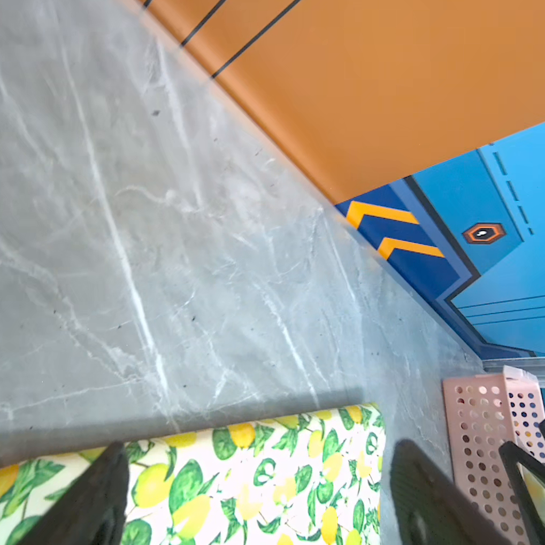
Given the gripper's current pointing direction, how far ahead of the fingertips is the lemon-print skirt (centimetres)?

approximately 7.6cm

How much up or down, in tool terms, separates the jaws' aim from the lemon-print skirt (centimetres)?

14.5cm down

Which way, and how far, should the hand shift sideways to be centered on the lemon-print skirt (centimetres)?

0.8cm left

